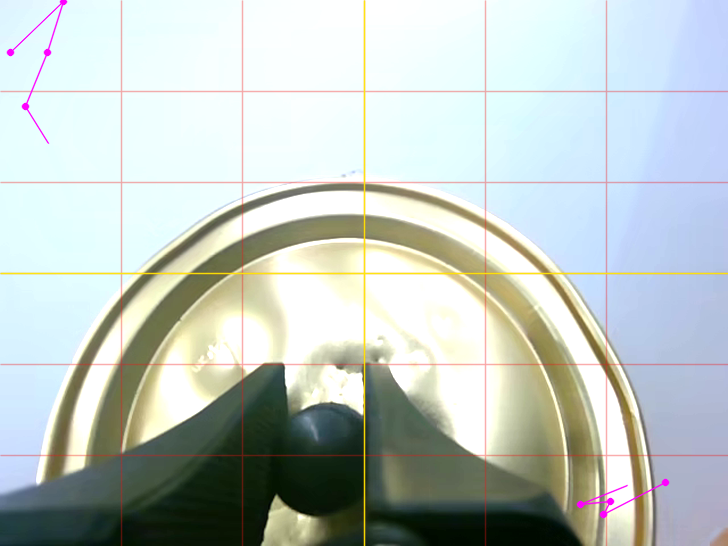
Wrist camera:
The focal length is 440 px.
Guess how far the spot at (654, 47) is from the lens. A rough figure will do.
43cm
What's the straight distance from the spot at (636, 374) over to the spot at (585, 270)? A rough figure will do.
13cm
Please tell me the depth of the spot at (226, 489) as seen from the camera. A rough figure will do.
8cm
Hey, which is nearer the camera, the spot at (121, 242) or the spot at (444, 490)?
The spot at (444, 490)
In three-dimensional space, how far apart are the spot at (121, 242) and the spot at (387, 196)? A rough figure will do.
32cm
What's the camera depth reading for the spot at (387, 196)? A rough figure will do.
15cm
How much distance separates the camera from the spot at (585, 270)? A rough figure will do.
42cm
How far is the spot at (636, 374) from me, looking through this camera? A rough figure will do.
45cm
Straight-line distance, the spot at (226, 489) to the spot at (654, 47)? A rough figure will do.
53cm
